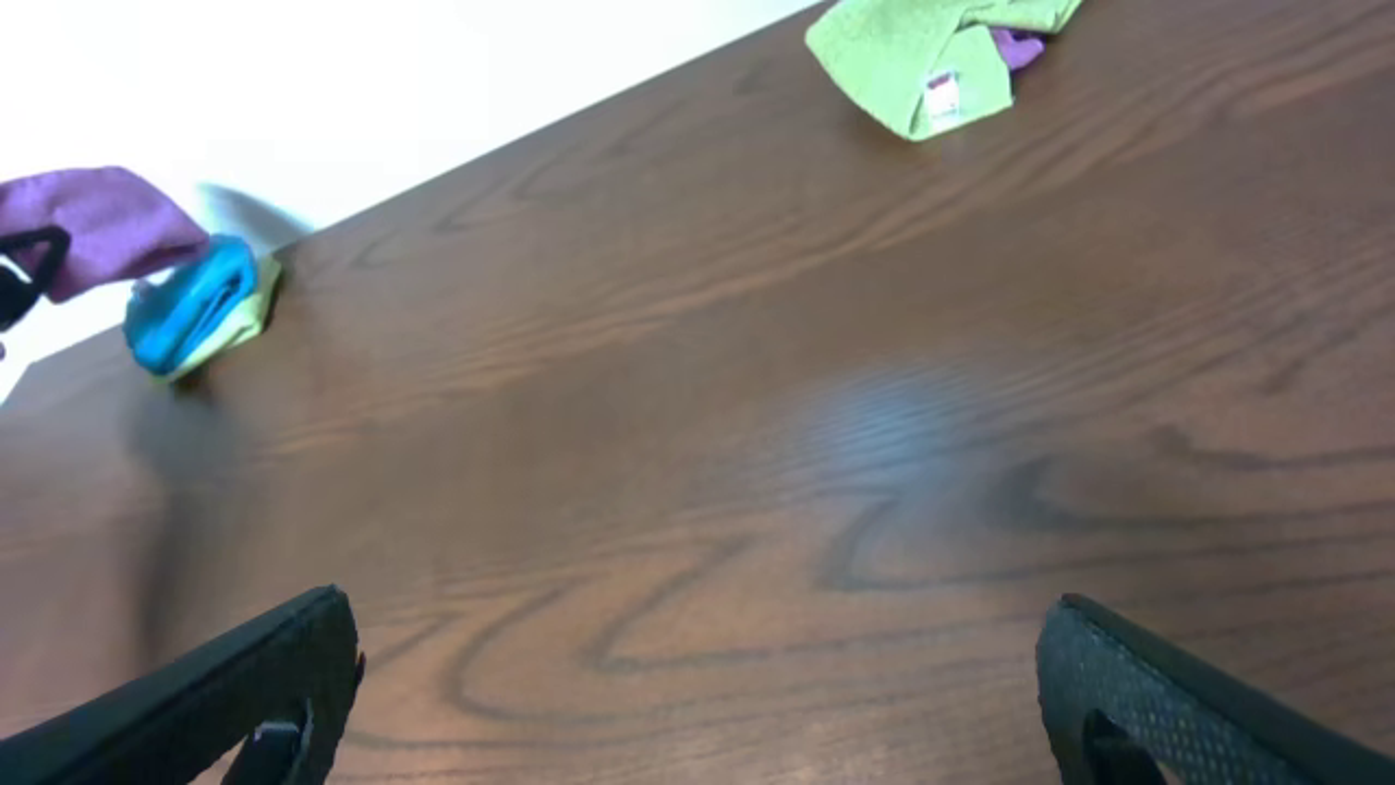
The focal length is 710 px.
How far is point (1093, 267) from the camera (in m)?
0.398
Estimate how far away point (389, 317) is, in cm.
66.1
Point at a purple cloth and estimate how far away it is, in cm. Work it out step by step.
Pixel: (134, 230)
Edge pixels: (84, 171), (118, 279)
Span in pixels = √((118 − 84)² + (279 − 171)²) = 113 px
True span ≈ 10.8 cm
Distance = focal length × true span / span in pixels = 710 × 10.8 / 113 = 67.9 cm
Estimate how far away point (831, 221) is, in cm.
50.1
